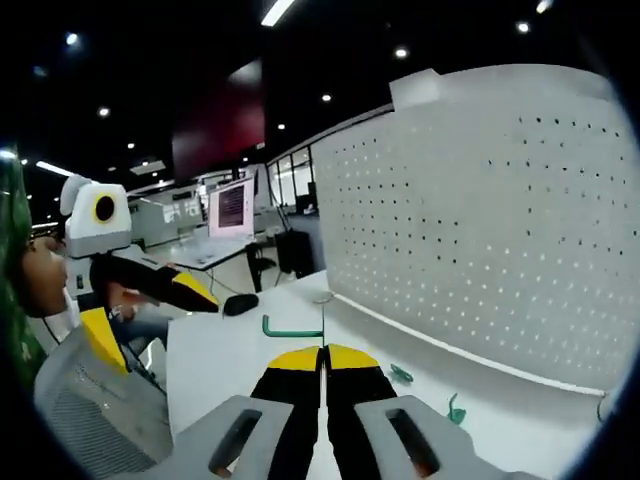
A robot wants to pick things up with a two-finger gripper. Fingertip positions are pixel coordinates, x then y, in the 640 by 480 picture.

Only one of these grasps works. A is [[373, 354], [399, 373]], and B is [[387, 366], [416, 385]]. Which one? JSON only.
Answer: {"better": "B", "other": "finger_hits_object"}

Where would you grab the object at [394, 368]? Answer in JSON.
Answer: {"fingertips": [[389, 382], [411, 369]]}

